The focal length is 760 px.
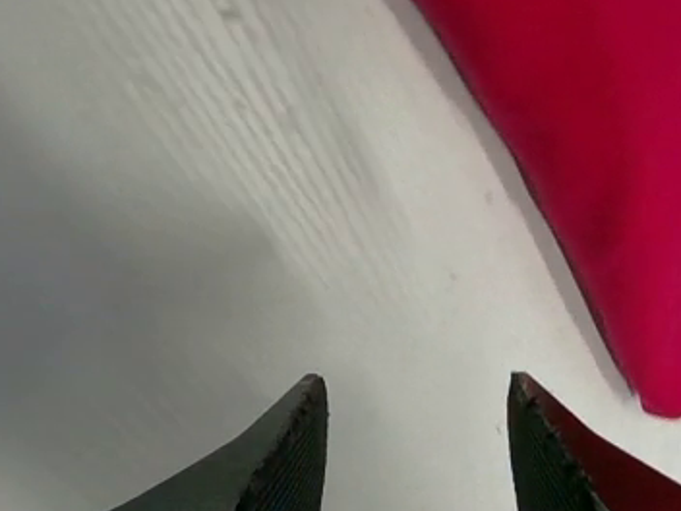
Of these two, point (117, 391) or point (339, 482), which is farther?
point (339, 482)

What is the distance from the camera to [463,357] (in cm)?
22.1

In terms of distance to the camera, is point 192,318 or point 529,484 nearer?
point 529,484

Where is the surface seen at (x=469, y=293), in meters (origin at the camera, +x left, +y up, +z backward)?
(-0.037, -0.011, -0.215)

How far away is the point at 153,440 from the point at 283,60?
0.311 feet

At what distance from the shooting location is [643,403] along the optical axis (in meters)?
0.24

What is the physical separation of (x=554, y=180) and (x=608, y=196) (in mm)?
15

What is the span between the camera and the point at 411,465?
22.4cm

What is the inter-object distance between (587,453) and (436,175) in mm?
110

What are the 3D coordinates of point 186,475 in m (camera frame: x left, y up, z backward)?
(0.019, -0.028, -0.098)

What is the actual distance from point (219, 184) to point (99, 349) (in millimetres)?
45

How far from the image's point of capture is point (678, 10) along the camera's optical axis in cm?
18.5

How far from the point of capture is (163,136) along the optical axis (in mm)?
169

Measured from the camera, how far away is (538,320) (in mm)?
229

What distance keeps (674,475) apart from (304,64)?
217mm

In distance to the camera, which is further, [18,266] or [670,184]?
[670,184]

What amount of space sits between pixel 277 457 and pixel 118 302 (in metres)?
0.08

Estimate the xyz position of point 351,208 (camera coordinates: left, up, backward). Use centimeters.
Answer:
(-0.3, 1.2, -19.2)

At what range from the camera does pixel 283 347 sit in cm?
19.5

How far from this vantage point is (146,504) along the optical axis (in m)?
0.09

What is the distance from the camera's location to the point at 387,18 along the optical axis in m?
0.18

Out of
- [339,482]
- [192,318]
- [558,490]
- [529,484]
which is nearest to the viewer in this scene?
[558,490]

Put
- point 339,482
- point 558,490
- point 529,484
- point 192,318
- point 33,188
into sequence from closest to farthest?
1. point 558,490
2. point 529,484
3. point 33,188
4. point 192,318
5. point 339,482
